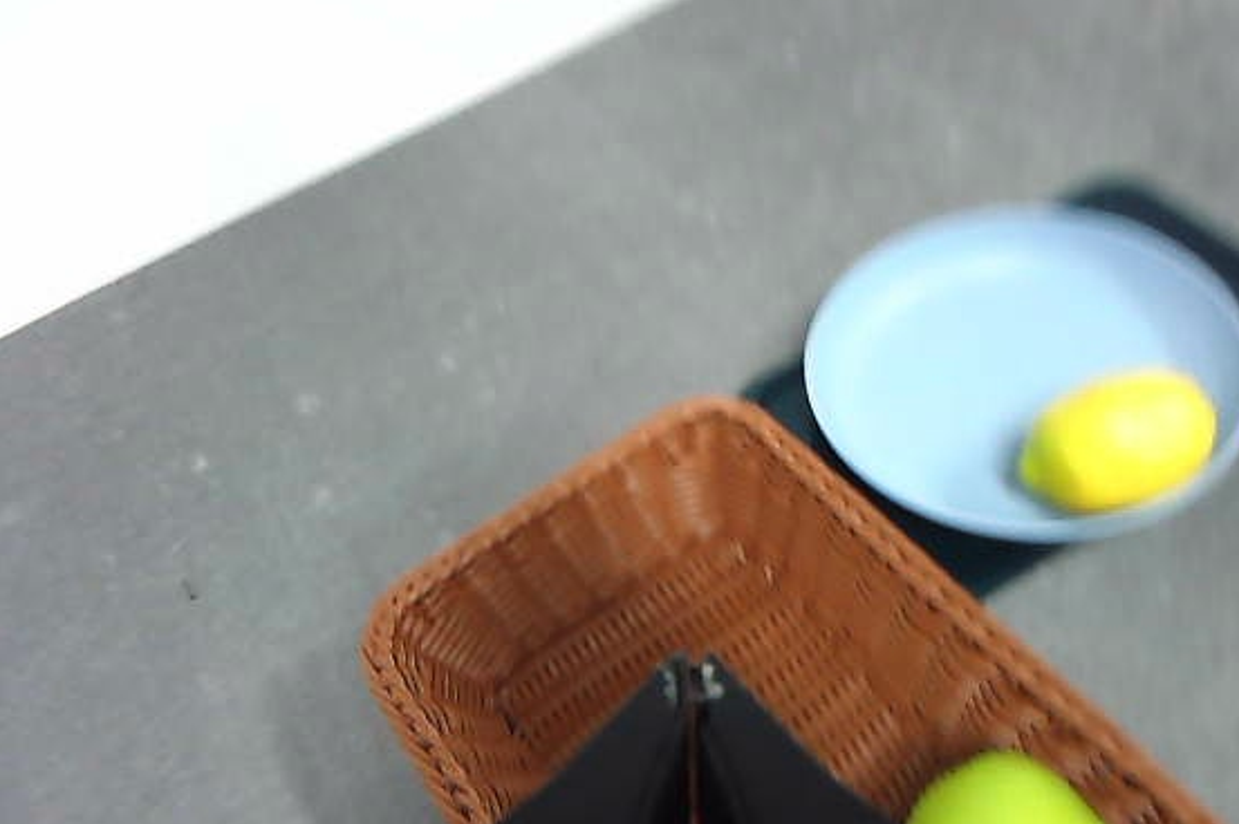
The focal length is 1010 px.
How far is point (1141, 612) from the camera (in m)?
0.428
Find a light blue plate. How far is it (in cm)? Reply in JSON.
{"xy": [975, 316], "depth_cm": 53.5}
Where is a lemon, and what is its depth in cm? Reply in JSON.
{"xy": [1119, 439], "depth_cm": 41.2}
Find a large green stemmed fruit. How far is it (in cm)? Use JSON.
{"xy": [1004, 820], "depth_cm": 31.0}
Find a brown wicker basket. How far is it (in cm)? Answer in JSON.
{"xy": [702, 534], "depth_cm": 47.3}
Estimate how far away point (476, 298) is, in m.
0.614
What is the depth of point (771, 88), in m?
0.693
